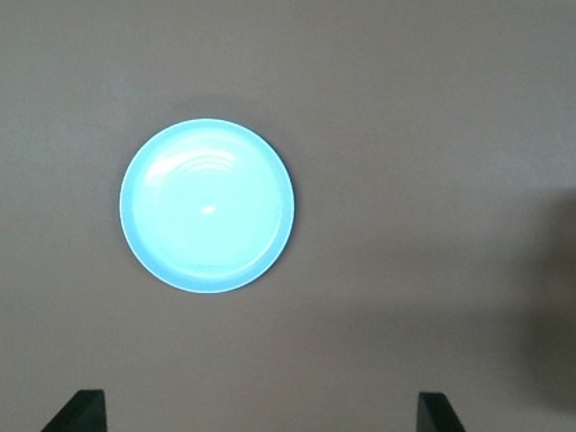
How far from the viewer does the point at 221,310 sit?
586mm

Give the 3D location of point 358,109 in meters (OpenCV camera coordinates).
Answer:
(0.078, -0.116, 0.579)

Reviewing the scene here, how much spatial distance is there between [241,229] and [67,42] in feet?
0.908

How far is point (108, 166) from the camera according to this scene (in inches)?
22.83

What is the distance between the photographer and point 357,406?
1.940 ft

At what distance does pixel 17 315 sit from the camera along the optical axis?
58.5cm

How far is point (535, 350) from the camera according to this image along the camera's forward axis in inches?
23.23

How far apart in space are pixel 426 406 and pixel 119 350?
0.509 m

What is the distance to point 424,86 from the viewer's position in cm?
57.8

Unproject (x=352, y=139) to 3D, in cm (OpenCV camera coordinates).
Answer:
(7.0, -8.4, 58.0)

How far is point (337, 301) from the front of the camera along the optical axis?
0.587m

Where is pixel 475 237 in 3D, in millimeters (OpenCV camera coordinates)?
(210, 24, 585)

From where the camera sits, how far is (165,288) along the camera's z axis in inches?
23.04

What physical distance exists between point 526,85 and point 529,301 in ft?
0.792

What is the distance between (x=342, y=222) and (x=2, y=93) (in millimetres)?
397

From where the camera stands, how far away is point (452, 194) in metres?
0.583

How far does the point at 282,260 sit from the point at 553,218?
1.006ft

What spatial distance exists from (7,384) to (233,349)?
0.842 feet
